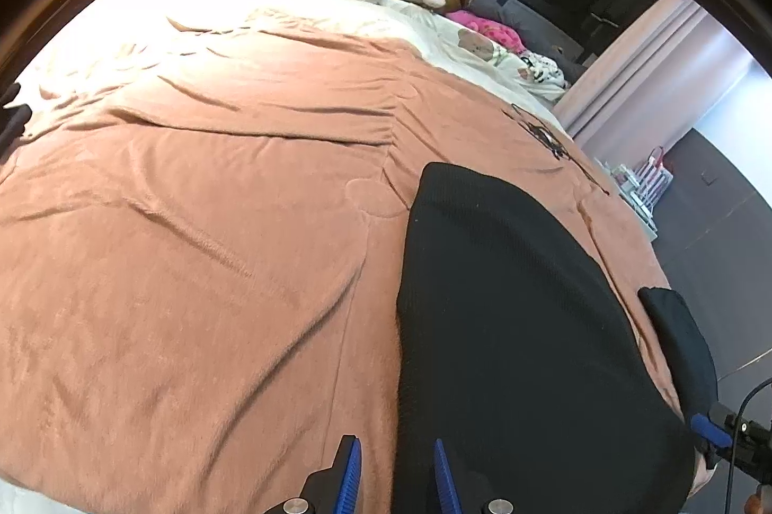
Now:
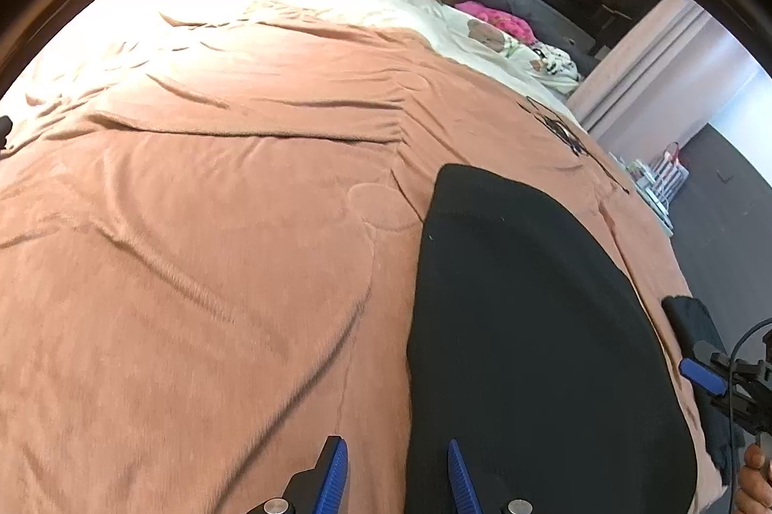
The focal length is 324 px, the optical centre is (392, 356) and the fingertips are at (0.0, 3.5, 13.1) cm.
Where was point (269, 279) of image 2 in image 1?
[282, 248]
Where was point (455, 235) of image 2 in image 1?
[439, 222]
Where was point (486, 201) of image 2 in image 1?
[463, 193]
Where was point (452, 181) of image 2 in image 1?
[435, 176]
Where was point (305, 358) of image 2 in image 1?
[312, 307]
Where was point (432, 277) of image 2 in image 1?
[419, 251]
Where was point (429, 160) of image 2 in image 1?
[417, 161]
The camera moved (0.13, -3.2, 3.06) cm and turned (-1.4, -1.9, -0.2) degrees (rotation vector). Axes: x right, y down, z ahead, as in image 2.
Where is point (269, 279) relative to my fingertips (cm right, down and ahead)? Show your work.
Match in image 1: (282, 248)
Lens distortion: too large to triangulate
Estimated depth ≈ 15.0 cm
Right of the camera ≈ -6.1 cm
Down from the camera ≈ -3.8 cm
Offset = (right, down, depth) - fingertips = (-6.1, -3.8, 15.0) - (0.0, 3.5, 13.1) = (-6.1, -7.3, 1.9) cm
Would closing now pinch that exact spot? no
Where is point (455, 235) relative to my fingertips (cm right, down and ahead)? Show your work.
Match in image 1: (439, 222)
Lens distortion: too large to triangulate
Estimated depth ≈ 18.7 cm
Right of the camera ≈ 3.9 cm
Down from the camera ≈ -7.5 cm
Offset = (right, down, depth) - fingertips = (3.9, -7.5, 18.7) - (0.0, 3.5, 13.1) = (3.9, -11.0, 5.6) cm
Would closing now pinch that exact spot? no
